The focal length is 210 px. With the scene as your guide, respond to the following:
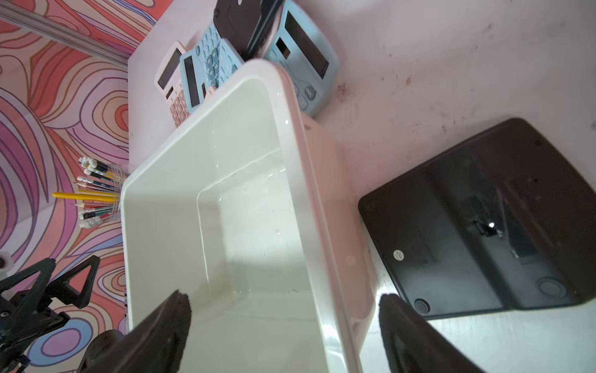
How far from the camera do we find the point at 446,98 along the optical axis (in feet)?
0.66

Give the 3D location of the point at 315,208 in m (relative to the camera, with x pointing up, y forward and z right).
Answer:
(-0.012, 0.125, 0.010)

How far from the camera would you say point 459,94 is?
196 mm

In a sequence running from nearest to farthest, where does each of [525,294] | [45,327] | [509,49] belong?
[525,294], [509,49], [45,327]

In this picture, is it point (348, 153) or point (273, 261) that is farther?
point (273, 261)

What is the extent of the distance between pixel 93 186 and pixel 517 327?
51.3cm

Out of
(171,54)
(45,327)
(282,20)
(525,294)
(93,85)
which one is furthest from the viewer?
(93,85)

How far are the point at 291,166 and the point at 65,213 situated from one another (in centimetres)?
78.9

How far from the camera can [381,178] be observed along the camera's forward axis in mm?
232

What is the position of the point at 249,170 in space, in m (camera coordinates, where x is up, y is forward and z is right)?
(0.022, 0.309, -0.074)

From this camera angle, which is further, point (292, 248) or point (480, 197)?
point (292, 248)

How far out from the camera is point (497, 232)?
16.6cm

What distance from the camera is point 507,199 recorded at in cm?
16.3

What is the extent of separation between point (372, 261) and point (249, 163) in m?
0.20

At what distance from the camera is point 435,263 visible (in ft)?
0.64

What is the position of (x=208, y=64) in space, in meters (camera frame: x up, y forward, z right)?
(0.202, 0.367, -0.161)

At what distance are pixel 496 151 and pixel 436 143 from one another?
0.04 m

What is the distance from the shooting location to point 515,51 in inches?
6.98

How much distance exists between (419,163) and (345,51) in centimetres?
15.1

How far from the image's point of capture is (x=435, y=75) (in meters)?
0.21

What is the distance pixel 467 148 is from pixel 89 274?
574mm

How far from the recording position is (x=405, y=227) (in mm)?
209
